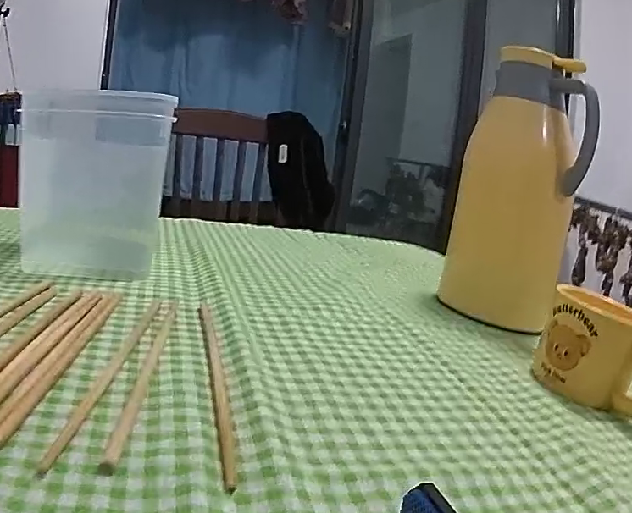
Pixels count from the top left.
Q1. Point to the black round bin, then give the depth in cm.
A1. I can't see the black round bin here.

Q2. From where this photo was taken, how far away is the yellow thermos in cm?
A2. approx. 53.6 centimetres

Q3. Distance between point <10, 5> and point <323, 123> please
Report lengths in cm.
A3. approx. 218.2 centimetres

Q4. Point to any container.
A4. <96, 180>

